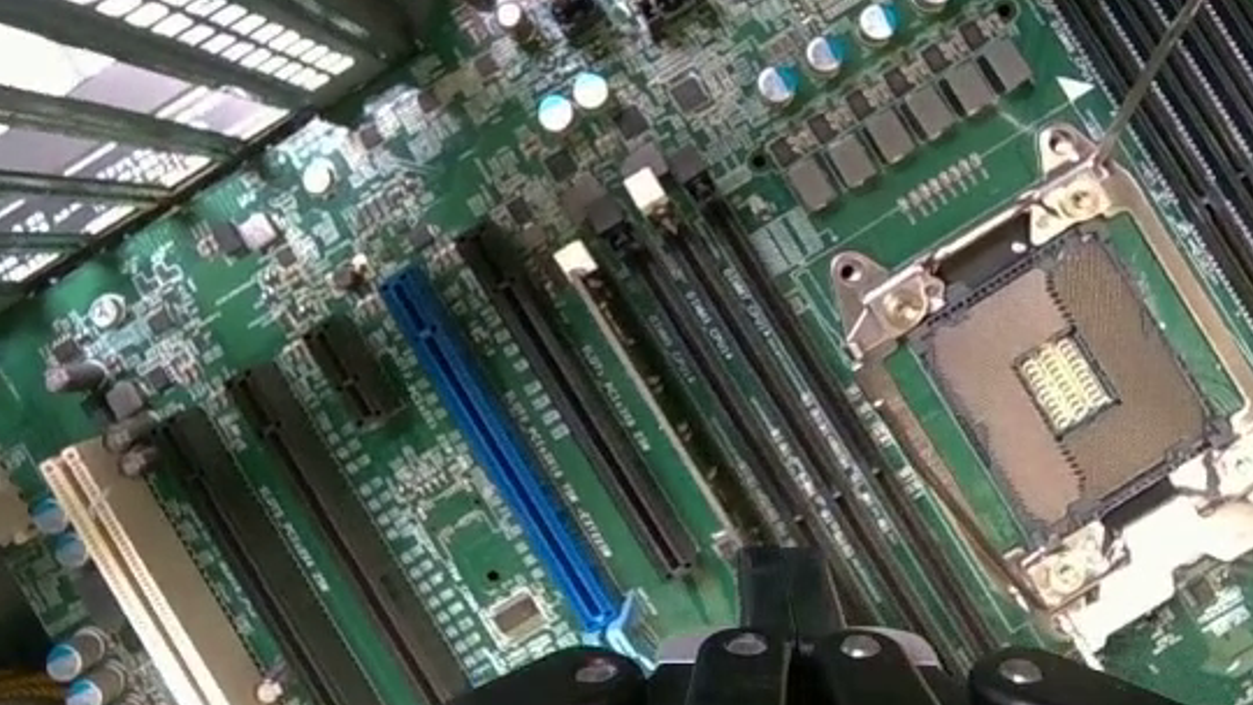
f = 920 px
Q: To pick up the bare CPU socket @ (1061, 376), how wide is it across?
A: 1.9 inches.
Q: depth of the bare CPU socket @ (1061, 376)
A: 8.2 inches.
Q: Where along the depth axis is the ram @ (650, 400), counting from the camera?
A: 8.0 inches.
